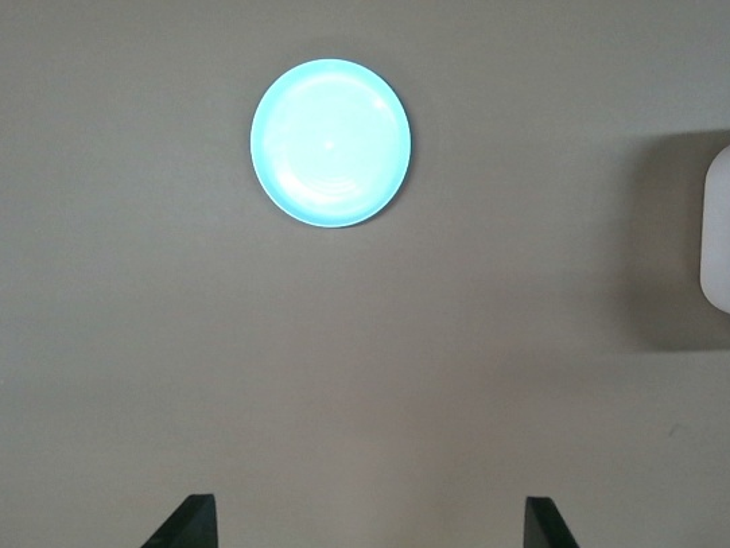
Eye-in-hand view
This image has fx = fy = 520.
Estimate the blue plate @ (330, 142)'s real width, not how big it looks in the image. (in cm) About 18.6 centimetres
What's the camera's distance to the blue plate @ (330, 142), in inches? About 24.0 inches
